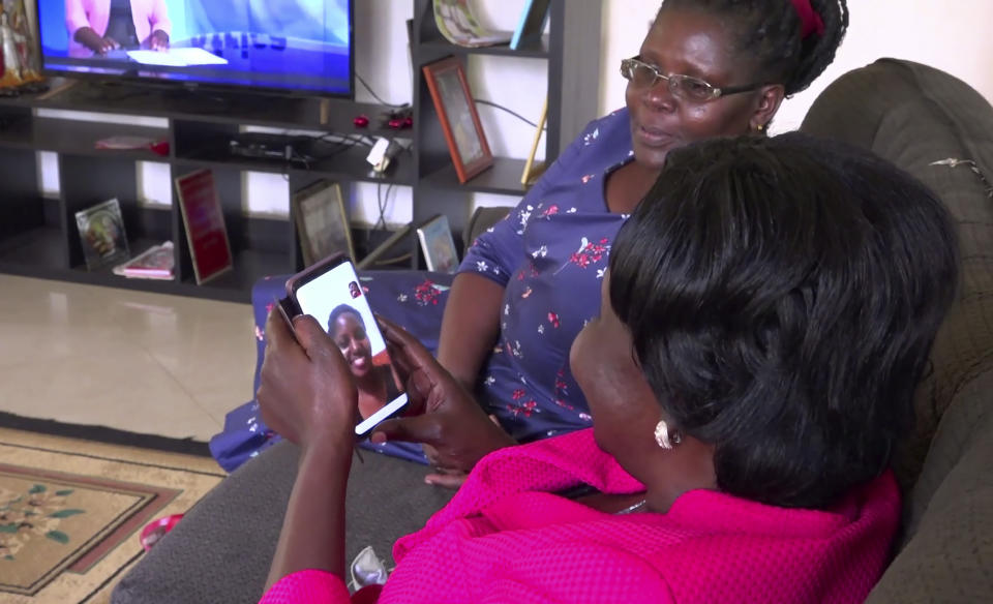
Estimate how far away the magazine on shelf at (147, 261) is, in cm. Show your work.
Edges: (112, 270), (174, 271)
True size ≈ 19.2 cm
Size in the image = sqrt((174 - 112)^2 + (271 - 270)^2) = 62 px
Focal length ≈ 1140 px
Depth = focal length * true size / size in the image = 1140 * 19.2 / 62 = 353.0 cm
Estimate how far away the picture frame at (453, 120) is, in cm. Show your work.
Edges: (439, 59), (477, 175)
True size ≈ 34.2 cm
Size in the image = sqrt((477 - 439)^2 + (175 - 59)^2) = 122 px
Depth = focal length * true size / size in the image = 1140 * 34.2 / 122 = 319.6 cm
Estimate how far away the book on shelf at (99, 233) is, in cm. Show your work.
Edges: (95, 204), (110, 268)
True size ≈ 20.8 cm
Size in the image = sqrt((110 - 95)^2 + (268 - 204)^2) = 66 px
Depth = focal length * true size / size in the image = 1140 * 20.8 / 66 = 359.3 cm
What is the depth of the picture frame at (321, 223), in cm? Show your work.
Edges: (315, 183), (328, 257)
True size ≈ 22.5 cm
Size in the image = sqrt((328 - 315)^2 + (257 - 183)^2) = 75 px
Depth = focal length * true size / size in the image = 1140 * 22.5 / 75 = 342.0 cm
